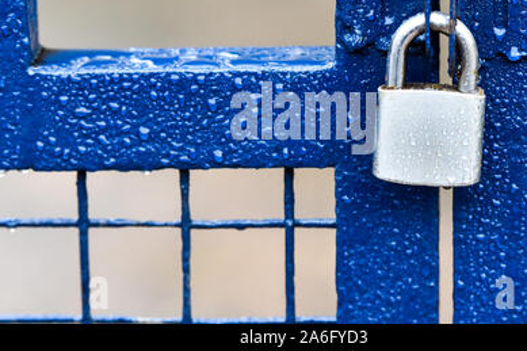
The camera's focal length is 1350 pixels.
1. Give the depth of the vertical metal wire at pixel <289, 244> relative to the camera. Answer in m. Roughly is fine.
about 0.68 meters
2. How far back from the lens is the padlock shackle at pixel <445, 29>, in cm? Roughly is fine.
about 63 centimeters
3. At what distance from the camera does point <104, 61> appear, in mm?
about 687 millimeters
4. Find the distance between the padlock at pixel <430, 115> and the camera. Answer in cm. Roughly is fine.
about 61 centimeters
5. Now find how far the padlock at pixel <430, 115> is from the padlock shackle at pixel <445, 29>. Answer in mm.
about 45 millimeters
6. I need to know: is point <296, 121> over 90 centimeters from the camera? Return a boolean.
false
